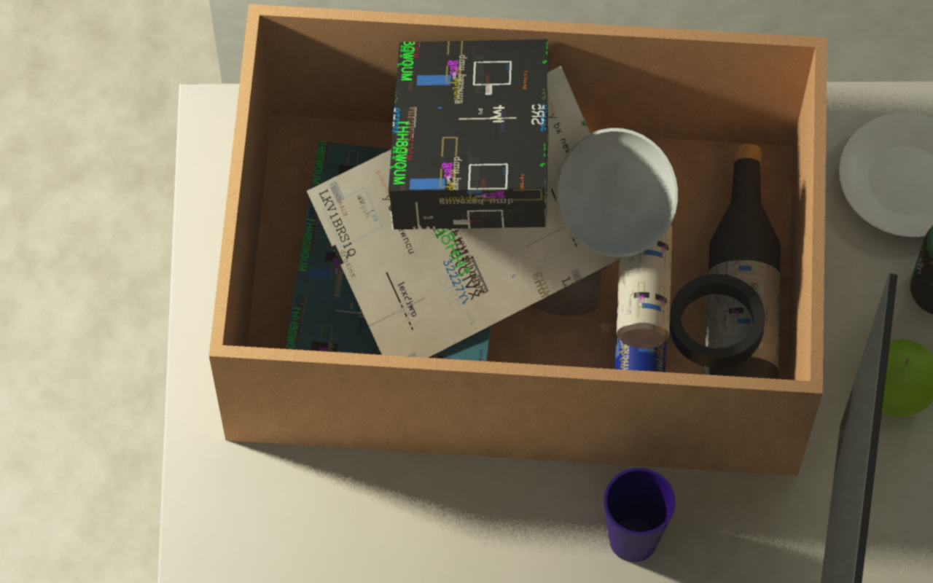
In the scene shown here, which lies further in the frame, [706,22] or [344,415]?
[706,22]

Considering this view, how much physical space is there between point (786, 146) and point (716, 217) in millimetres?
119

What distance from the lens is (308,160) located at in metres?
3.100

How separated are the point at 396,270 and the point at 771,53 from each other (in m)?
0.452

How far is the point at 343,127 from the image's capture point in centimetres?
311.7

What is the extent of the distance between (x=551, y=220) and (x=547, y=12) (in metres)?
0.816

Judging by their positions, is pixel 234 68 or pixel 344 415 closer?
pixel 344 415

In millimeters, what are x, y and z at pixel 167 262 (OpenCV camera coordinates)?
(-426, -41, 4023)

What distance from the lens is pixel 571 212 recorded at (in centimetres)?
290.6

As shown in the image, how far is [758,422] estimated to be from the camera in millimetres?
2824

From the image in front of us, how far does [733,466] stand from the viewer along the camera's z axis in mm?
2934

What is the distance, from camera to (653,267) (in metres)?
2.877

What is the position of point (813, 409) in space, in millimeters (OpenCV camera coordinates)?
(342, 116, 2785)

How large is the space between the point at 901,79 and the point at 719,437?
112.7cm

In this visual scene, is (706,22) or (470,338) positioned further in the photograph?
(706,22)

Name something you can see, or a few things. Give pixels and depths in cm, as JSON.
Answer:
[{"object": "box", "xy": [470, 135], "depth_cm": 283.8}]

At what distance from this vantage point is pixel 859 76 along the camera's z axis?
3.840 meters

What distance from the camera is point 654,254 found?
113.57 inches
